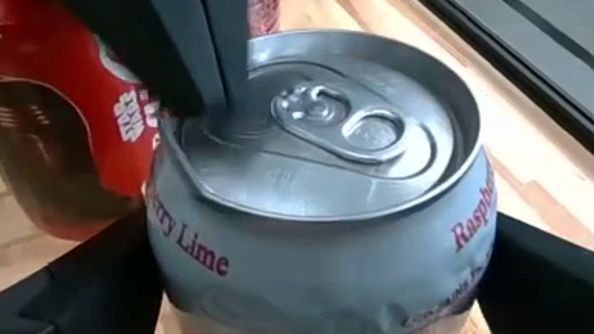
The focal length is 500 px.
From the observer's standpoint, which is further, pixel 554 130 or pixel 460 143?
pixel 554 130

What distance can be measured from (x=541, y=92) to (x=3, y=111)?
494 mm

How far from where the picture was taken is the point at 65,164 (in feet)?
0.52

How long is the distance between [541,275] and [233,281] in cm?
4.9

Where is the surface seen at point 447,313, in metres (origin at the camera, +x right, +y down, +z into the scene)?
(0.024, 0.024, 0.083)

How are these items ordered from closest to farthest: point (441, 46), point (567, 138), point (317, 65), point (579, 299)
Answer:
point (579, 299)
point (317, 65)
point (567, 138)
point (441, 46)

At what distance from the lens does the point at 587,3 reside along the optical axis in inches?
85.34

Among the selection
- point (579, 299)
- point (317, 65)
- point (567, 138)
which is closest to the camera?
point (579, 299)

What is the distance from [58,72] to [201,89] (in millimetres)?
73

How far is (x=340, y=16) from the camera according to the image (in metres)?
0.59

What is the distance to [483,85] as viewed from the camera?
0.52m

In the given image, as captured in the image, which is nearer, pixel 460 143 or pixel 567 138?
pixel 460 143

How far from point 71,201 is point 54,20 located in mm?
76

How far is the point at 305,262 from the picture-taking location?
74mm

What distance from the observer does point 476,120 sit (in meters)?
0.08

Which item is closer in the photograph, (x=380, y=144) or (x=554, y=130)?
(x=380, y=144)

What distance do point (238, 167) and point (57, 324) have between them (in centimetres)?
3.4

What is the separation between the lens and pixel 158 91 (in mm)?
84

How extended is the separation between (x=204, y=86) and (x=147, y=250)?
0.03 meters

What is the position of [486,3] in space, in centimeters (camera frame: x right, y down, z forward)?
(81.8, -70.7, 213.3)

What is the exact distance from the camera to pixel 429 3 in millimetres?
603

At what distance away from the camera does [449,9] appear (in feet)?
1.91

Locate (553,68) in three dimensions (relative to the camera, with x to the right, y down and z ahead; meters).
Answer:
(0.967, -0.375, 1.880)
